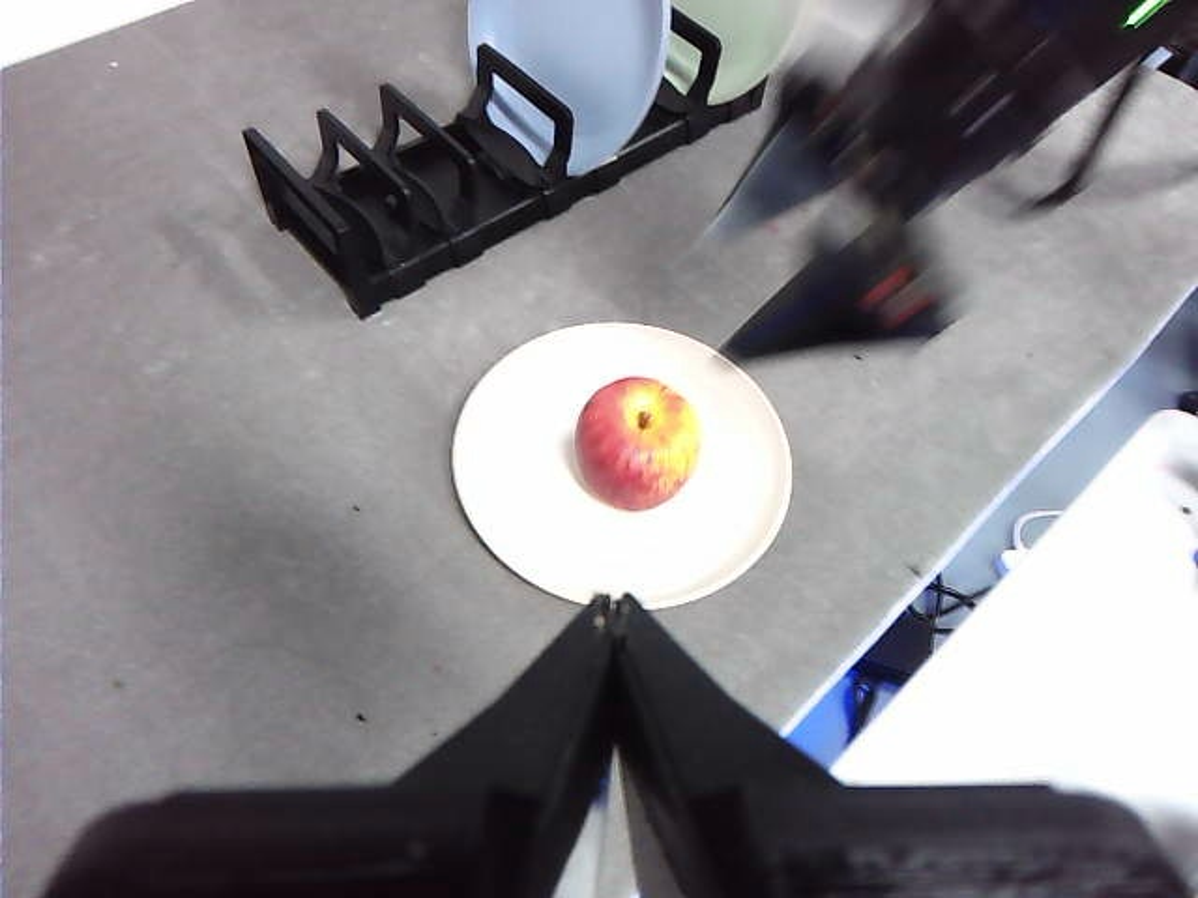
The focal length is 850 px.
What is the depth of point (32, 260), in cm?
57.6
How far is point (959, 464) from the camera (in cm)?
54.7
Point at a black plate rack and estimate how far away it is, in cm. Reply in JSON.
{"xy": [377, 208], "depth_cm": 60.4}
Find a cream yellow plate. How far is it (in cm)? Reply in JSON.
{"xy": [526, 507], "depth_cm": 49.6}
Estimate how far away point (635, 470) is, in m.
0.477
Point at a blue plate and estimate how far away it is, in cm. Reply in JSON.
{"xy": [564, 64], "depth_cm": 62.7}
